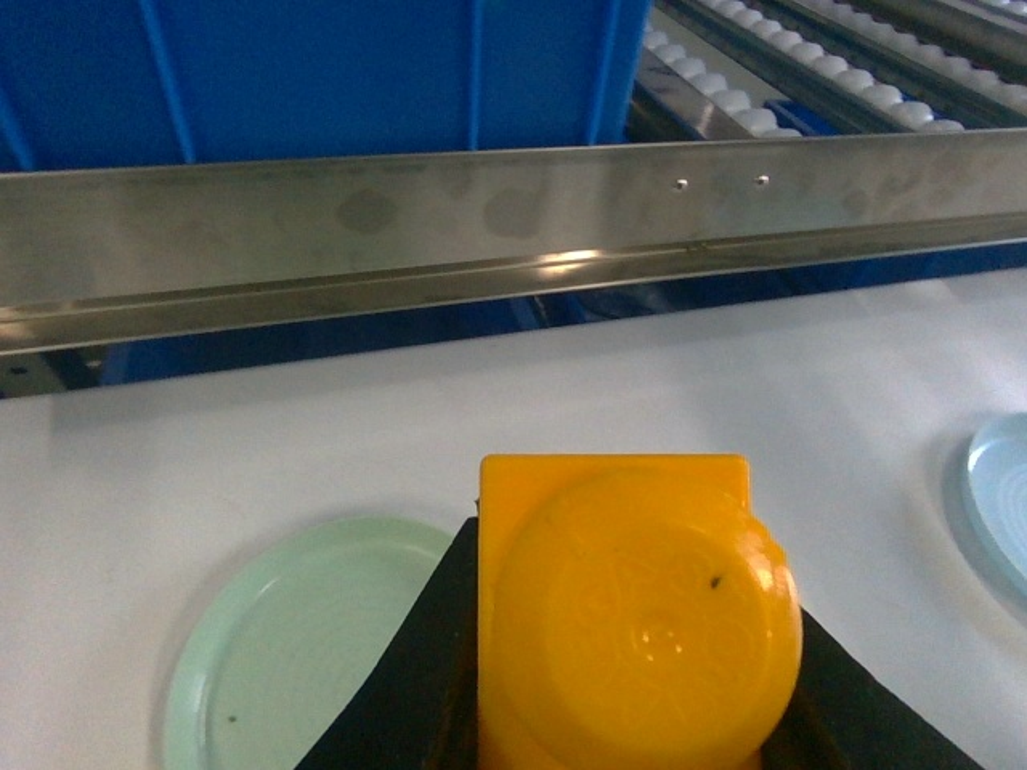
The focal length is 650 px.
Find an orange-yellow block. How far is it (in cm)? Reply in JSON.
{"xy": [639, 621], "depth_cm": 6.4}
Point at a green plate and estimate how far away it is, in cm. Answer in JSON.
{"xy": [294, 634], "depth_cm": 34.3}
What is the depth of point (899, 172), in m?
0.425
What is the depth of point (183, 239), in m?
0.310
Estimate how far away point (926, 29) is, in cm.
72.5
